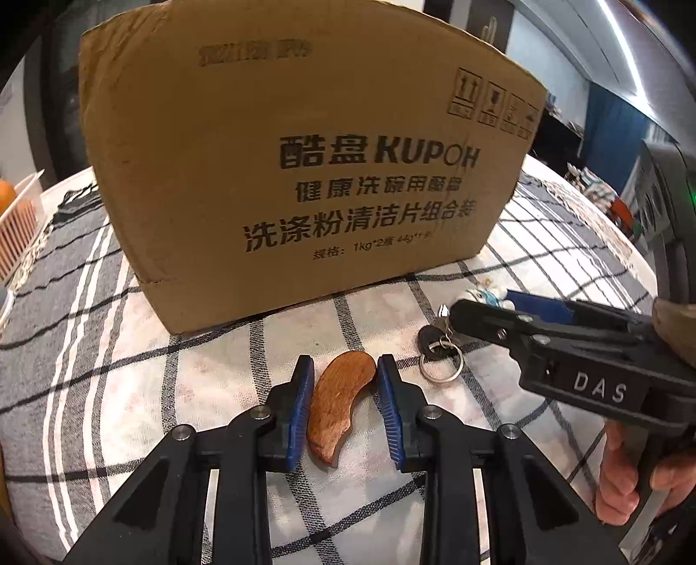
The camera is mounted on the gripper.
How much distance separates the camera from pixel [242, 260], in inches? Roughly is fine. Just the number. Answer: 4
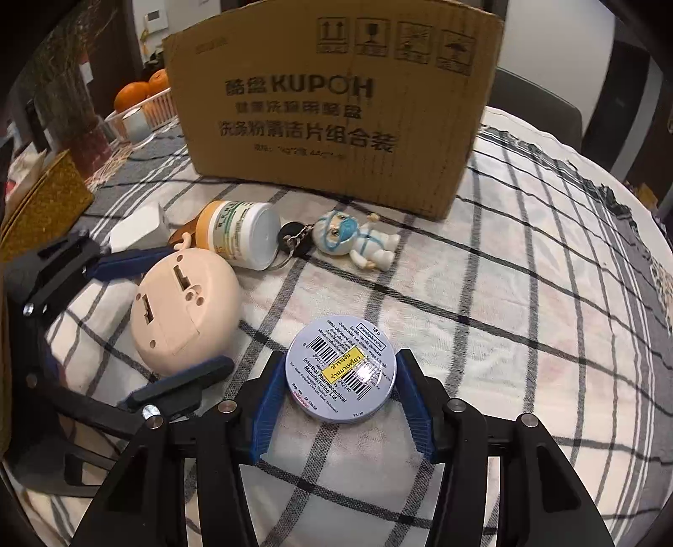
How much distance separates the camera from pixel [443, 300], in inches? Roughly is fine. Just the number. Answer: 6
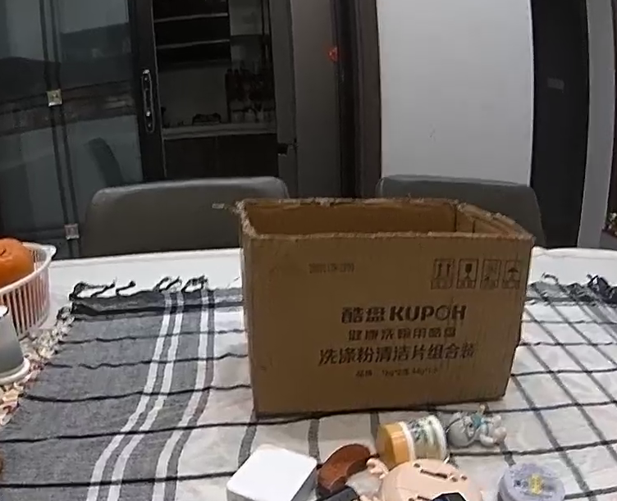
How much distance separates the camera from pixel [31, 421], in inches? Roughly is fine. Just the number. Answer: 15
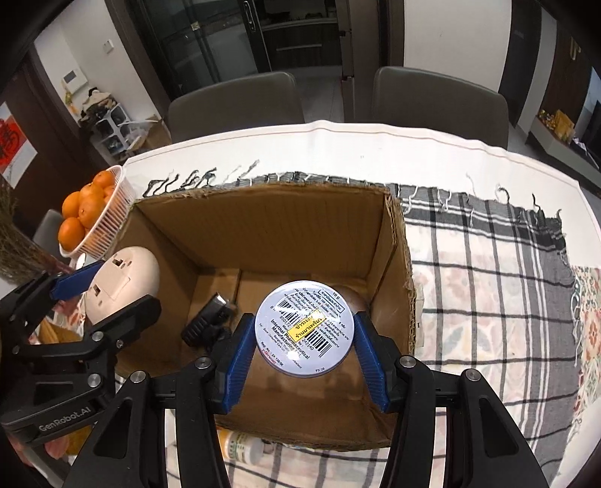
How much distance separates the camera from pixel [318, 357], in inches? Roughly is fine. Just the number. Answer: 4
